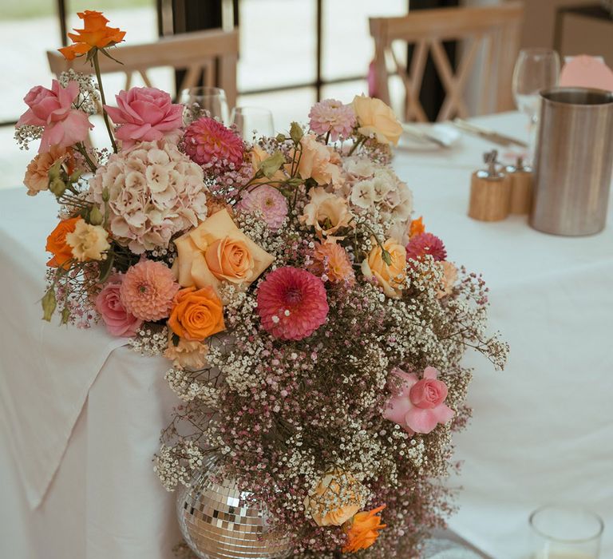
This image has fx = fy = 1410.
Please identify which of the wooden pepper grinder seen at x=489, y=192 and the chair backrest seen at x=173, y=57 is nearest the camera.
The wooden pepper grinder.
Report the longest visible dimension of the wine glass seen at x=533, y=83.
0.18 meters.
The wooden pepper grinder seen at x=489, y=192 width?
0.06 meters.
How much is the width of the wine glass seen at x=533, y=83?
0.07 meters.
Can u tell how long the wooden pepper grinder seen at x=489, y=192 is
0.10 meters.
